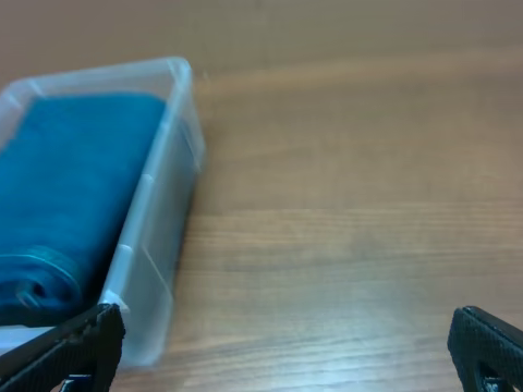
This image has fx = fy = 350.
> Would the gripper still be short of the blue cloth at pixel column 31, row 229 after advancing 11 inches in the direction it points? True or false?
false
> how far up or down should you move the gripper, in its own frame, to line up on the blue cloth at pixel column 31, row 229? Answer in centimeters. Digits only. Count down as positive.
9.3
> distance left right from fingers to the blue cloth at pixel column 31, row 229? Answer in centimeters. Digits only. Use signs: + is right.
-23.7
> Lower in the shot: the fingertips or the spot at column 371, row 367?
the spot at column 371, row 367
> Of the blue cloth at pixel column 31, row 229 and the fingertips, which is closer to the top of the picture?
the blue cloth at pixel column 31, row 229
